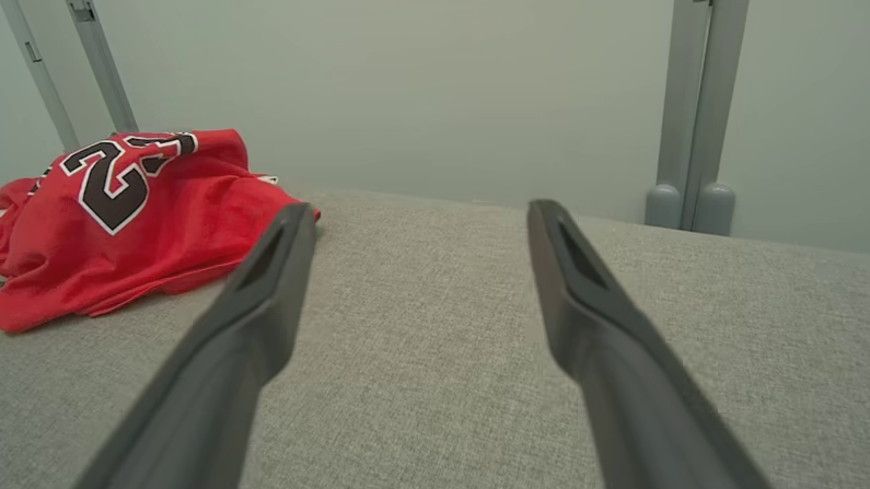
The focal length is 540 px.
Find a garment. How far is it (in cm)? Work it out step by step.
Pixel: (129, 225)
Endpoints: (110, 137), (153, 290)
Apparent size = sqrt((153 - 110)**2 + (290 - 137)**2) = 159 px
Actual size ~ 10.6 cm
Distance = focal length * actual size / apparent size = 540 * 10.6 / 159 = 36.0 cm
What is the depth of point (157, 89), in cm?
88.5
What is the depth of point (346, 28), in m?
0.682
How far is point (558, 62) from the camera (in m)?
0.593
